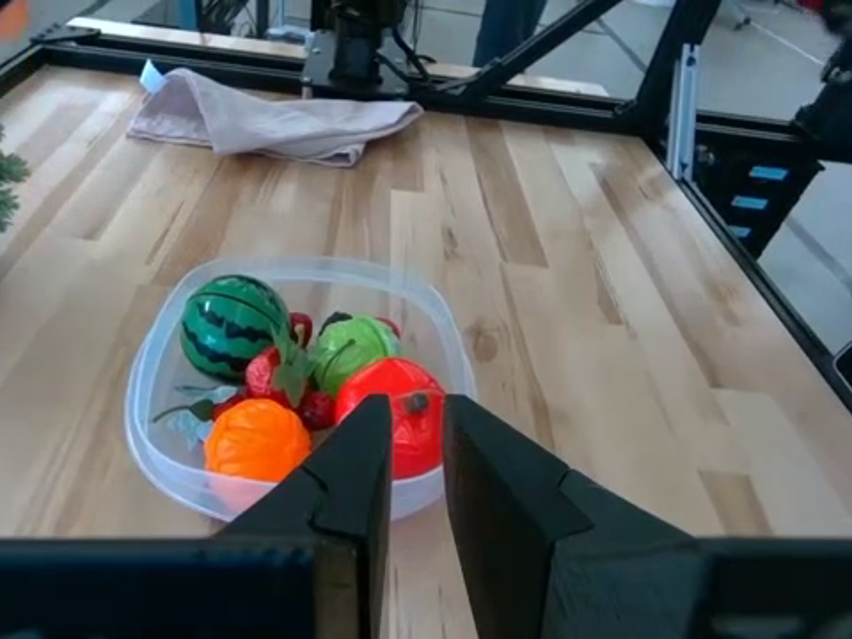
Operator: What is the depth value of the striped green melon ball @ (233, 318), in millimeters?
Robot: 307
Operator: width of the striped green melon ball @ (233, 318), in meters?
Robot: 0.059
